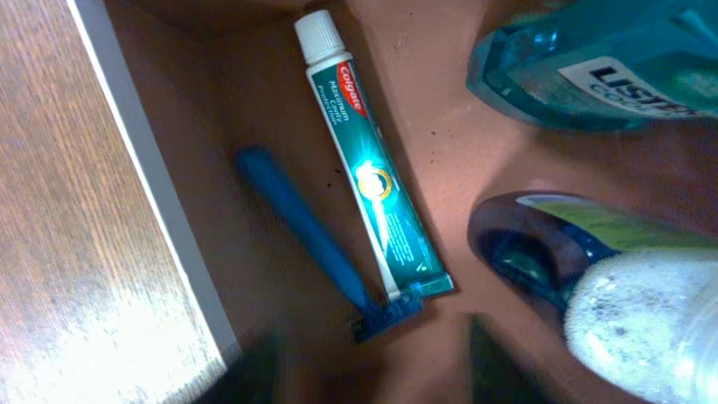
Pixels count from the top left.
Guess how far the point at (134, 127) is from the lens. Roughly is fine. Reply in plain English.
From the lens, the point at (134, 127) is about 10cm away.
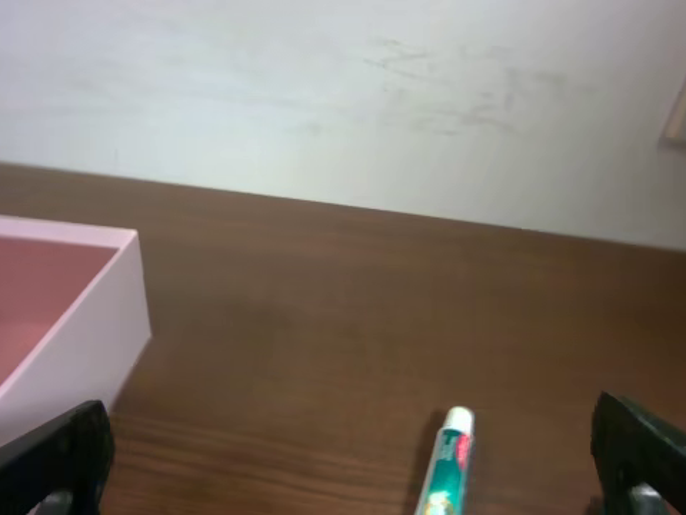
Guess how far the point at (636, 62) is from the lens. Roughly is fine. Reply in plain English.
From the lens, the point at (636, 62) is about 52cm away.
